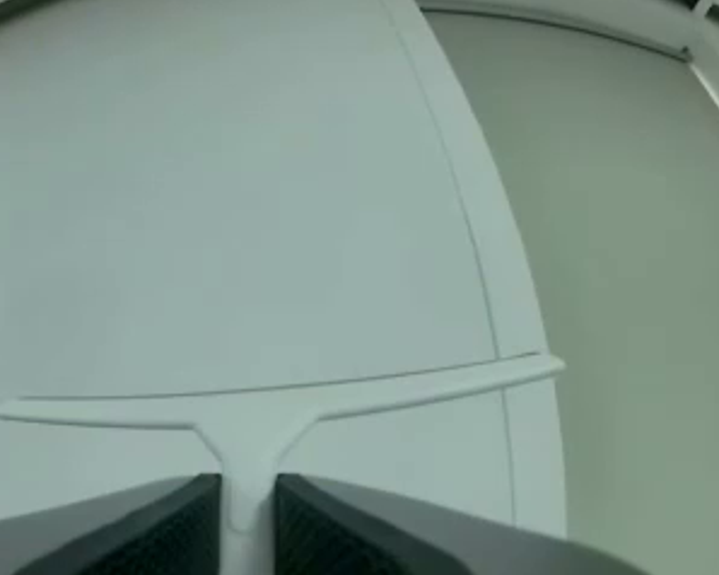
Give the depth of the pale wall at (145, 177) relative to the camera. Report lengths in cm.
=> Roughly 60.9 cm
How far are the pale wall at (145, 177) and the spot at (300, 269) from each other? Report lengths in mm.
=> Roughly 369 mm
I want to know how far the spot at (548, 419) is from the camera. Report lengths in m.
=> Roughly 0.540 m
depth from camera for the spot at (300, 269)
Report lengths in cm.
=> Roughly 57.8 cm
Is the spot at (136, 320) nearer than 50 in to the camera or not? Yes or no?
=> Yes
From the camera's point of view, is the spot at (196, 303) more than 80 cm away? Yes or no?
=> No
